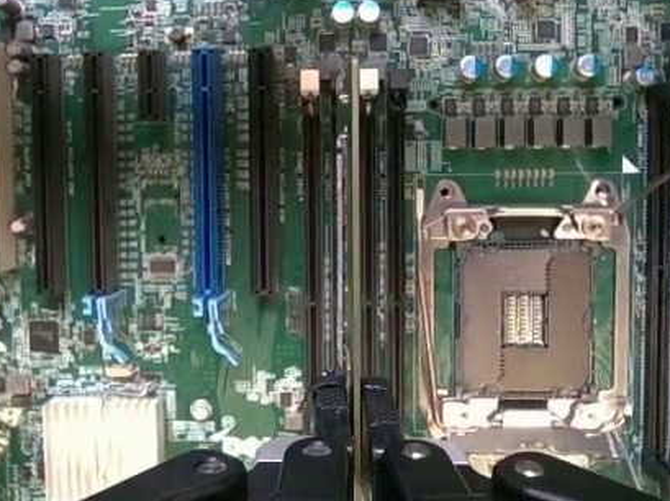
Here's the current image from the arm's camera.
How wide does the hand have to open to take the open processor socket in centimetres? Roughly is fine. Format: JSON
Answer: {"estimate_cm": 8}
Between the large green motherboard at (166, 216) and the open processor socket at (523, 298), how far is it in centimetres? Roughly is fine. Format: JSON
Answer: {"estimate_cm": 14}
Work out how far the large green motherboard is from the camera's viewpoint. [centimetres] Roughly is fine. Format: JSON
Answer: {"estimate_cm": 25}
